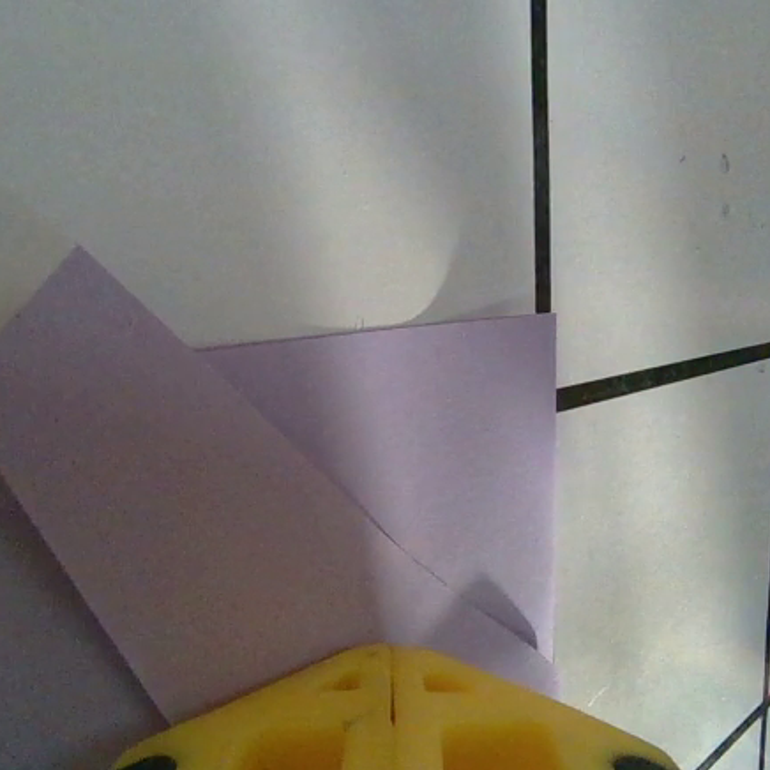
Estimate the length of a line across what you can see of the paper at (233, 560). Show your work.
Real size ~ 2.9 cm
Opposite edges: (135, 671), (315, 468)
Size in pixels = sqrt((315 - 135)**2 + (671 - 468)**2) = 271 px
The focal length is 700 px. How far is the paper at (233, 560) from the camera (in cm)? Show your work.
Depth = focal length * real size / size in pixels = 700 * 2.9 / 271 = 7.5 cm
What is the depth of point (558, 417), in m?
0.12
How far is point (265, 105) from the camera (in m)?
0.07
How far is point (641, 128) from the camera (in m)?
0.12
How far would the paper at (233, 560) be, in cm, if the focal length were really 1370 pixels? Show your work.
Depth = focal length * real size / size in pixels = 1370 * 2.9 / 271 = 14.7 cm
